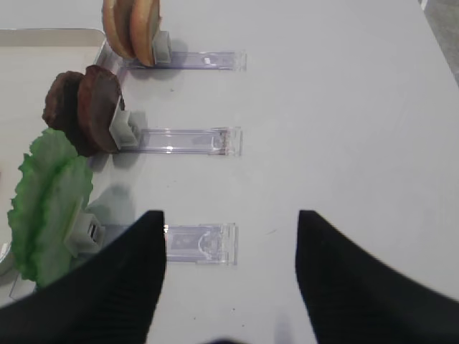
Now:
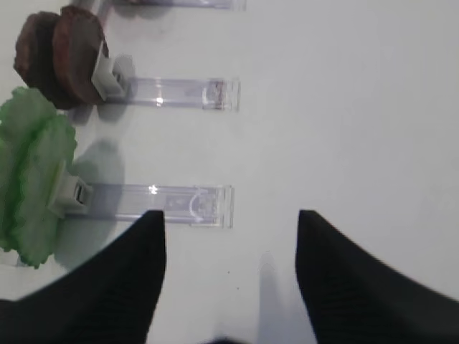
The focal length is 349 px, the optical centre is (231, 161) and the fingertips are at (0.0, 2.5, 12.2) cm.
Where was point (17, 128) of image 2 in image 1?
[45, 162]
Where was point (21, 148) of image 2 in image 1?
[46, 180]
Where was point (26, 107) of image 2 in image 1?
[53, 146]
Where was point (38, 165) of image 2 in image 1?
[59, 196]
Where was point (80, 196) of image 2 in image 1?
[94, 234]
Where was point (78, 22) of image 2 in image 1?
[100, 79]
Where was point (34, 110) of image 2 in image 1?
[59, 149]
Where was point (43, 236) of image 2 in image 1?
[57, 271]
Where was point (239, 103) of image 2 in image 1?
[242, 149]
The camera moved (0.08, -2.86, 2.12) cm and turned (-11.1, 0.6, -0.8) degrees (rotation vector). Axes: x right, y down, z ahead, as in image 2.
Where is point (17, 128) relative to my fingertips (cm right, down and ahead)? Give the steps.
Same point in image 1: (45, 162)
Lens distortion: small
Without the rotation = (45, 162) rotated by (11.1, -0.6, 0.8) degrees = (37, 91)
Parallax in y = 91 - 128 = -37 px
Pixels from centre = 91 - 161 = -70 px
Depth = (focal length · move down - pixels from centre · move ahead) / parallax = (349 · (-2.86) - (-70) · 2.12) / (-37) = (-998.14 - (-148.4)) / (-37) = -849.74 / (-37) = 23.0 cm
Right of the camera ≈ -13.9 cm
Down from the camera ≈ -2.1 cm
From the fingertips = (right, down, depth) - fingertips = (-13.9, -2.1, 23.0) - (0.0, 2.5, 12.2) = (-13.9, -4.6, 10.8) cm
Between the fingers? no
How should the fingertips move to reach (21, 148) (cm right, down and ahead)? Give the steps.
Same point in image 1: (46, 180)
Lens distortion: small
Without the rotation = (46, 180) rotated by (11.1, -0.6, 0.8) degrees = (40, 109)
Parallax in y = 109 - 148 = -39 px
Pixels from centre = 109 - 161 = -52 px
Depth = (focal length · move down - pixels from centre · move ahead) / parallax = (349 · (-2.86) - (-52) · 2.12) / (-39) = (-998.14 - (-110.24)) / (-39) = -887.9 / (-39) = 22.8 cm
Right of the camera = (x - centre x) · depth / focal length = (21 - 231) · 22.8 / 349 = -13.7 cm
Down from the camera = (y - centre y) · depth / focal length = (148 - 161) · 22.8 / 349 = -0.8 cm
From the fingertips = (right, down, depth) - fingertips = (-13.7, -0.8, 22.8) - (0.0, 2.5, 12.2) = (-13.7, -3.3, 10.6) cm
Between the fingers? no
